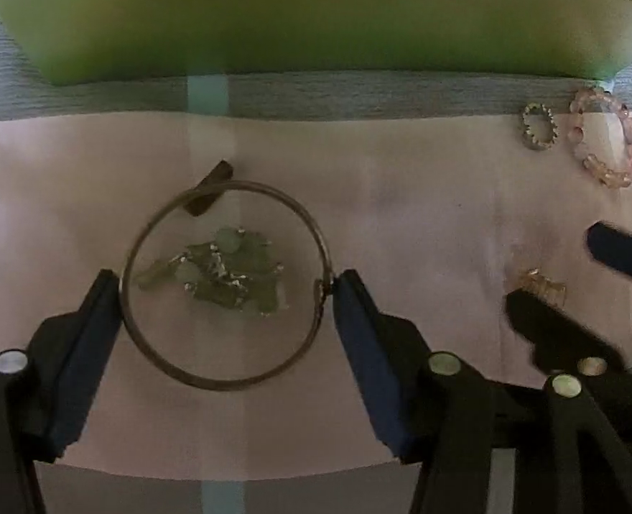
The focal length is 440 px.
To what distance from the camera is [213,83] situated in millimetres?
151

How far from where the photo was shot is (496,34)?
14.1 cm

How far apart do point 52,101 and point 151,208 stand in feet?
0.189

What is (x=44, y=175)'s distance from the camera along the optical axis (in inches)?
5.27

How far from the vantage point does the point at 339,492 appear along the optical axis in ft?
0.501

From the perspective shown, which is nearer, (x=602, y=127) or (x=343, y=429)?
(x=343, y=429)

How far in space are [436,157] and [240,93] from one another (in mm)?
81

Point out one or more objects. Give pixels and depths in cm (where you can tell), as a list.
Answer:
- thin metal bangle (219, 382)
- green box (297, 18): 11.8 cm

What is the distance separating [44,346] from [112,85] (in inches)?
4.26

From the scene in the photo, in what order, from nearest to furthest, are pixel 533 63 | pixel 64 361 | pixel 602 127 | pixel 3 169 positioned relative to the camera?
pixel 64 361 → pixel 3 169 → pixel 533 63 → pixel 602 127

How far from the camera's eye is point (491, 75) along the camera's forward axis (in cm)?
17.8

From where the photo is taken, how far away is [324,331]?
155 millimetres

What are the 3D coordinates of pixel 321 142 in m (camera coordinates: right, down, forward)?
(0.002, -0.041, 0.159)

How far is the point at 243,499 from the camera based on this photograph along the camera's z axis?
5.70 inches

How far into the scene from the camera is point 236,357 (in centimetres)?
14.8

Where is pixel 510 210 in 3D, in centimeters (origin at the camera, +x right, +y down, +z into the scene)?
(8.4, -1.6, 17.6)

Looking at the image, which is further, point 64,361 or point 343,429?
point 343,429

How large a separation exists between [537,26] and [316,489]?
0.187 metres
